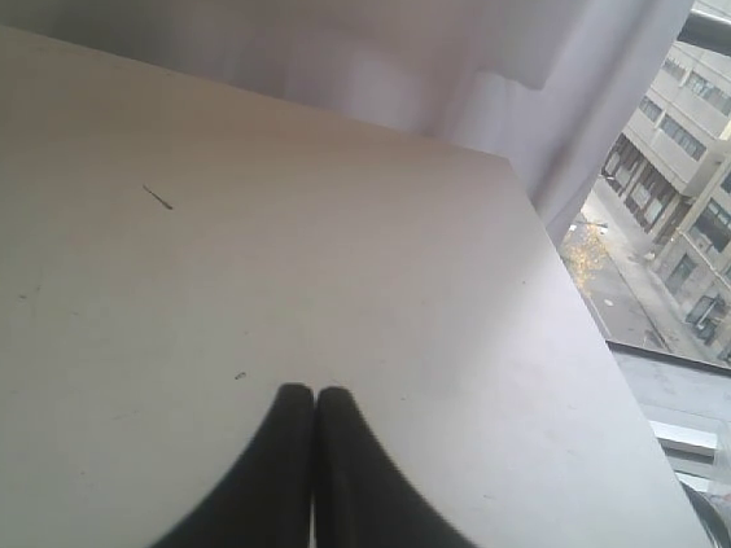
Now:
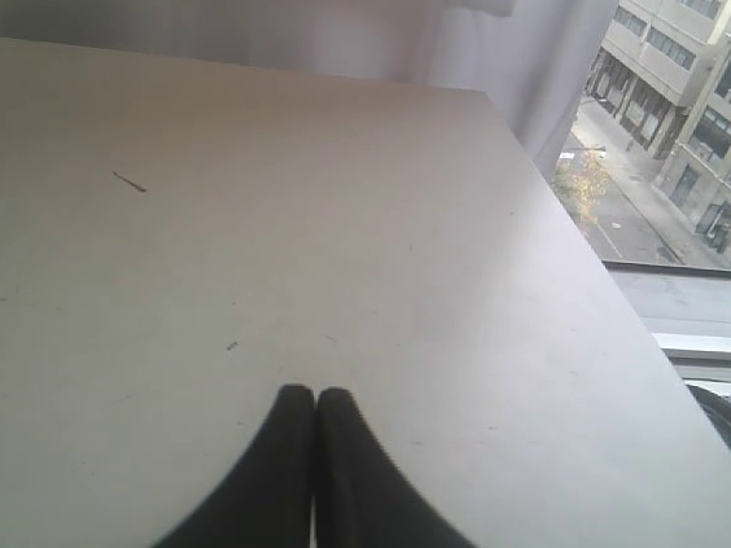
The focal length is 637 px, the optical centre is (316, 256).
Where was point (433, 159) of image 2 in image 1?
[452, 218]
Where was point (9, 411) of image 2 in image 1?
[17, 410]
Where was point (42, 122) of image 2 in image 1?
[78, 125]
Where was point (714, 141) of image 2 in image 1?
[714, 234]
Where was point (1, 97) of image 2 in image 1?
[41, 95]
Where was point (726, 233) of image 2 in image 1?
[716, 327]
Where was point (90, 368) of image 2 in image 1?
[100, 378]
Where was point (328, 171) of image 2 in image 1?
[350, 214]
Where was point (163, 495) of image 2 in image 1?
[160, 519]
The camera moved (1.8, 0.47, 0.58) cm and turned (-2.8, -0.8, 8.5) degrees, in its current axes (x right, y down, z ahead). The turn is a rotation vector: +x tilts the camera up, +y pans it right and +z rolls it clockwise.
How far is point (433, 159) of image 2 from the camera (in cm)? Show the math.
Match in image 1: (452, 218)
Lens distortion: small
Corrected for the turn = (452, 218) rotated by (2.8, 0.8, -8.5) degrees = (452, 166)
Shift in x = 452 - 433 = 19 px
Pixels from centre = 452 - 316 = 136 px
Depth = (focal length × move right - pixels from centre × move ahead) / shift = (637 × 1.8 - 136 × 0.58) / 19 = (1146.6 - 78.88) / 19 = 1067.72 / 19 = 56.2 cm
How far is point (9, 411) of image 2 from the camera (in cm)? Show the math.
Match in image 1: (17, 410)
Lens distortion: small
Corrected for the turn = (17, 410) rotated by (2.8, 0.8, -8.5) degrees = (54, 418)
Shift in x = 54 - 9 = 45 px
Pixels from centre = 54 - 316 = -262 px
Depth = (focal length × move right - pixels from centre × move ahead) / shift = (637 × 1.8 - (-262) × 0.58) / 45 = (1146.6 - (-151.96)) / 45 = 1298.56 / 45 = 28.9 cm
